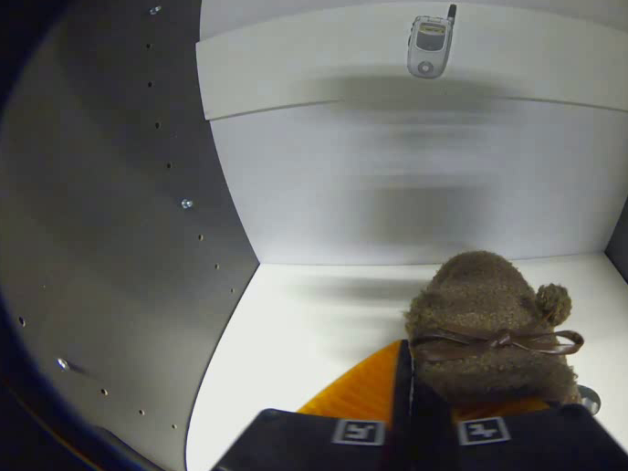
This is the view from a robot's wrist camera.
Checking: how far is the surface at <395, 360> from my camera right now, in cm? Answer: about 11.9 cm
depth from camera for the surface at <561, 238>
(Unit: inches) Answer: about 7.2 in
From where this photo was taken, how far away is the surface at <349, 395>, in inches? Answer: about 3.8 in
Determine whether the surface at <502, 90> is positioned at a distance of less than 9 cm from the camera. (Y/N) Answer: N
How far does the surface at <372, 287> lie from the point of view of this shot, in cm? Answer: about 23.5 cm
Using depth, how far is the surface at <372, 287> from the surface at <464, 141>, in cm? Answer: about 14.5 cm
